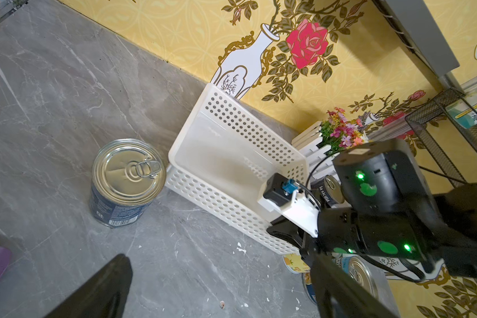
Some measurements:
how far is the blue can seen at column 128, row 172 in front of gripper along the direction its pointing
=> ~140mm
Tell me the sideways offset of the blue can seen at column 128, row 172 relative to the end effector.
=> 110mm left
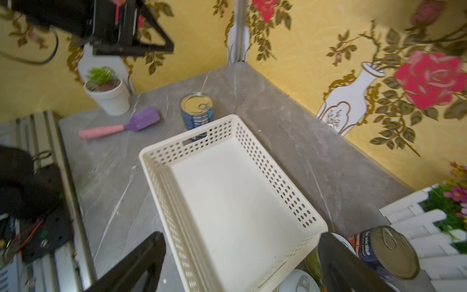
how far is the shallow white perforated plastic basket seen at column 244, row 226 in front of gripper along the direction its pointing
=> ~195mm
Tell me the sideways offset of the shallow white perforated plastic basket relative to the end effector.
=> 11mm right
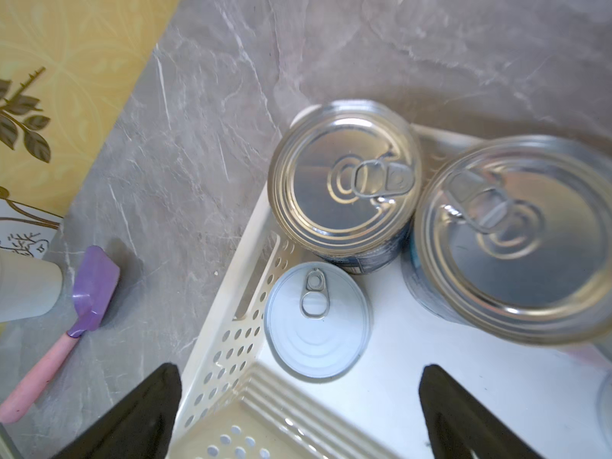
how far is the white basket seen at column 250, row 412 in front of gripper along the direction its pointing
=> ~81mm
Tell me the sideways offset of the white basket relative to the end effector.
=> 43mm left
